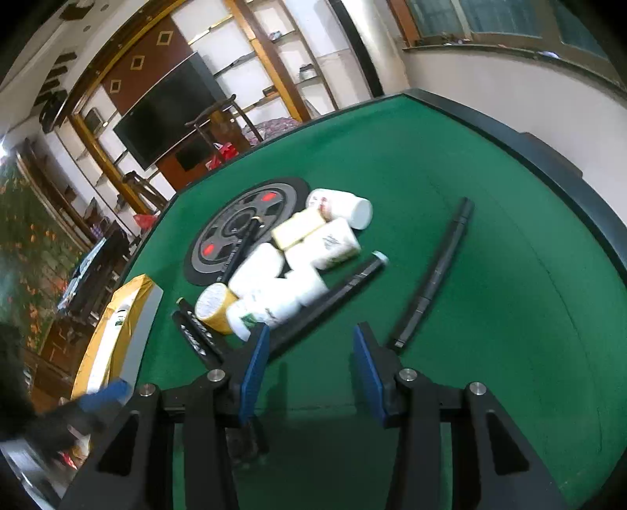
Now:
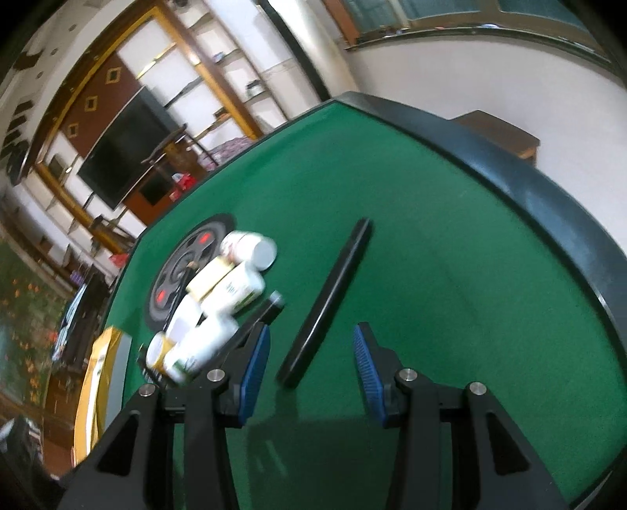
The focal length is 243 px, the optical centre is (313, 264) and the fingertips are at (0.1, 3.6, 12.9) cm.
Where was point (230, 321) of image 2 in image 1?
[318, 278]
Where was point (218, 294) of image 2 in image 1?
[310, 245]
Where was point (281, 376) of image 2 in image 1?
[395, 336]
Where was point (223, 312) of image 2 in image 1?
[315, 265]
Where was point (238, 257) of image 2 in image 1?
[332, 212]
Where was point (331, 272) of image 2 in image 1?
[440, 240]
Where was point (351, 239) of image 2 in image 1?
[457, 213]
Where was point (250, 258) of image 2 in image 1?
[349, 215]
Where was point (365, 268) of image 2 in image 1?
[469, 244]
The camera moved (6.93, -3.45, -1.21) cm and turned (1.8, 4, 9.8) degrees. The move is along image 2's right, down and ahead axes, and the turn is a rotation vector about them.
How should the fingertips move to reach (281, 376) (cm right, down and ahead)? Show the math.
In image 1: (395, 336)
Lens distortion: too large to triangulate
Depth by eye ≈ 14.9 cm
Right of the camera ≈ -2.1 cm
Down from the camera ≈ 7.4 cm
Offset = (right, down, depth) − fingertips = (-2.1, 7.4, 14.9) − (0.1, 3.6, 12.9) = (-2.2, 3.8, 2.0) cm
Is that point where the fingertips would close? no
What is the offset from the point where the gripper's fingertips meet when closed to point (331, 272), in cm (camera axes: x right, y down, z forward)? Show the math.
In image 1: (440, 240)
Lens distortion: too large to triangulate
Depth by eye ≈ 18.2 cm
Right of the camera = (x − centre x) × depth / focal length = (331 − 313) × 18.2 / 243 = 1.3 cm
Down from the camera = (y − centre y) × depth / focal length = (272 − 264) × 18.2 / 243 = 0.6 cm
Offset = (right, down, depth) − fingertips = (1.3, 0.6, 18.2) − (0.1, 3.6, 12.9) = (1.2, -3.0, 5.3) cm
Is that point where the fingertips would close? no
